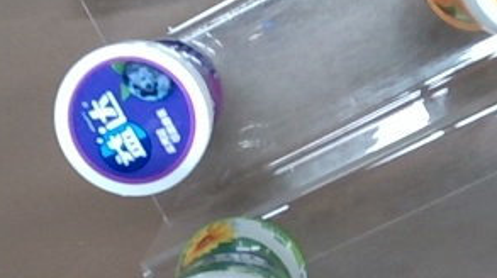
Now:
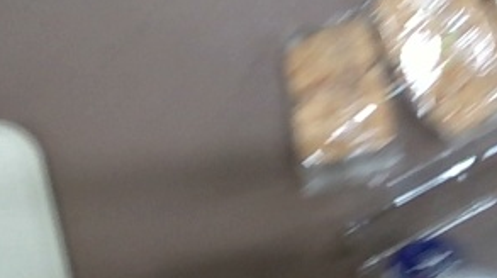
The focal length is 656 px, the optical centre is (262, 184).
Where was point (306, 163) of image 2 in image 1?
out of view
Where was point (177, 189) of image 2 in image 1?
out of view
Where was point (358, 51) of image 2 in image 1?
out of view
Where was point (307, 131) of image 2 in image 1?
out of view
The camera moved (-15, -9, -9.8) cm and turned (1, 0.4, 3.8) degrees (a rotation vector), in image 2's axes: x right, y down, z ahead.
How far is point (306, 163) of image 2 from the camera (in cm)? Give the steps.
In image 1: out of view, so can't triangulate
Depth ≈ 43.0 cm
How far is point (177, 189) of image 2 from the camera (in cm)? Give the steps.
In image 1: out of view, so can't triangulate
Depth ≈ 48.9 cm
